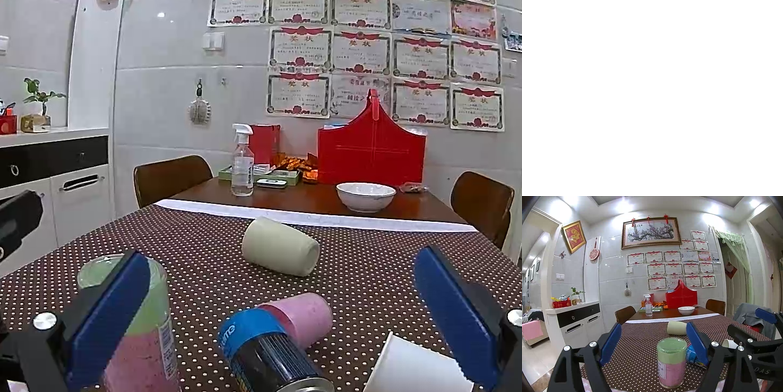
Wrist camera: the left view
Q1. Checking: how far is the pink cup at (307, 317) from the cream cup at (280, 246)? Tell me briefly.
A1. I'd say 187 millimeters.

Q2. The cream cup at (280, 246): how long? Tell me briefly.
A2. I'd say 120 millimeters.

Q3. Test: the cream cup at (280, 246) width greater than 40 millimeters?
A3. yes

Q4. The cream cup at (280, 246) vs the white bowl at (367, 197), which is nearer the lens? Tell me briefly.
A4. Closer: the cream cup

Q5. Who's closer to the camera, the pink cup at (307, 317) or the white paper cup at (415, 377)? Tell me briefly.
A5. The closer one is the white paper cup.

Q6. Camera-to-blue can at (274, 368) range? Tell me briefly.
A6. Estimated at 213 millimeters.

